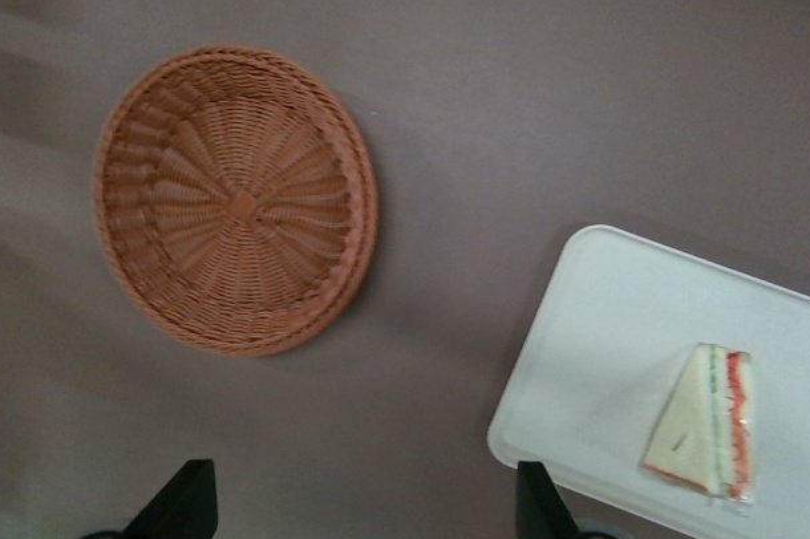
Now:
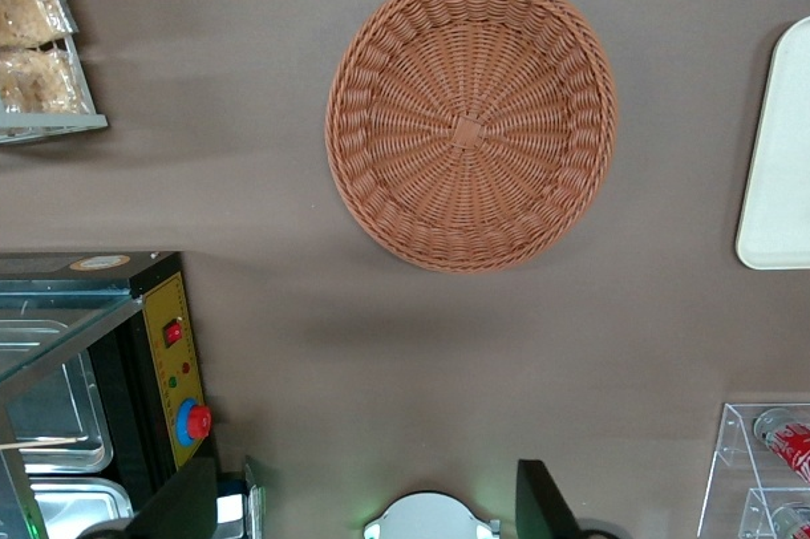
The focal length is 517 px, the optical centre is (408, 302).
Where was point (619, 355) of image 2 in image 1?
[348, 497]
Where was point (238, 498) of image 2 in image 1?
out of view
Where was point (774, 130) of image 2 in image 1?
[554, 324]
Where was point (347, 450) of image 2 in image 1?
[50, 485]
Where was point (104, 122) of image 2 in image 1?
out of view
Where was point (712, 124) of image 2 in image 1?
[494, 293]
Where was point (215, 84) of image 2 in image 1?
[32, 69]
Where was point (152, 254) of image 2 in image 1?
out of view
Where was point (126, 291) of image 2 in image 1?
out of view
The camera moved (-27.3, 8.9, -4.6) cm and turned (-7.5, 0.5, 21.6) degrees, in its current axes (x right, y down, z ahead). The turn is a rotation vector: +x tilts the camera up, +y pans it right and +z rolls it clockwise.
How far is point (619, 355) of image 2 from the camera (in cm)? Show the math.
Match in image 1: (348, 497)
Lens distortion: small
Corrected for the turn = (348, 497) rotated by (7.5, -0.5, -21.6) degrees = (407, 433)
Shift in x = 407 - 619 = -212 px
Pixels from centre = 407 - 408 = -1 px
Depth = (focal length * move right - pixels from centre * move ahead) / shift = (517 * (-27.3) - (-1) * (-4.6)) / (-212) = (-14114.1 - 4.6) / (-212) = -14118.7 / (-212) = 66.6 cm
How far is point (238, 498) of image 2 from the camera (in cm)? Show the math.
Match in image 1: out of view, so can't triangulate
Estimated depth: about 70.1 cm
